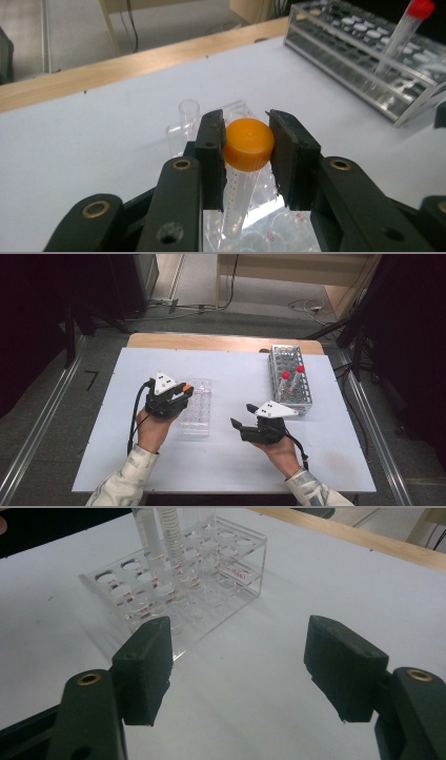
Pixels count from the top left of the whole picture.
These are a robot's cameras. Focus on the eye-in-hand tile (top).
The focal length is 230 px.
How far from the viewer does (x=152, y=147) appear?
264 millimetres

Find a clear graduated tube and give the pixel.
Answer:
(248, 143)

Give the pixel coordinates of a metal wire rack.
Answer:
(368, 57)

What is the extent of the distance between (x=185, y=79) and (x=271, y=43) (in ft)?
0.636

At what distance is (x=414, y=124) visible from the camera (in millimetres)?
308

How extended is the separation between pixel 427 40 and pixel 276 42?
225mm

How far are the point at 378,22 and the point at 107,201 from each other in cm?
43.3

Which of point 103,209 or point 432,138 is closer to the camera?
point 103,209

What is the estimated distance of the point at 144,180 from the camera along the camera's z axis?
23.6cm

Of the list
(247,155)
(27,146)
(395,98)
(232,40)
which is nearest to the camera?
(247,155)

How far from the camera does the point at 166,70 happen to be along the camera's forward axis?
14.43 inches

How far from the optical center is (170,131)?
0.907 feet

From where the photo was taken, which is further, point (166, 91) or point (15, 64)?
point (15, 64)

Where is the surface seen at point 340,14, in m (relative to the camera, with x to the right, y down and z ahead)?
(0.192, -0.178, 0.364)

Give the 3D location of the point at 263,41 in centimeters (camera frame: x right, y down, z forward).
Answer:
(8.1, -16.3, 44.1)

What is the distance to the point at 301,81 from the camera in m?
0.361

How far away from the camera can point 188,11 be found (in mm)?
2149

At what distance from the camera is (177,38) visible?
5.911 ft

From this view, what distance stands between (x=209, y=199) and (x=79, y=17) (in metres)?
2.507
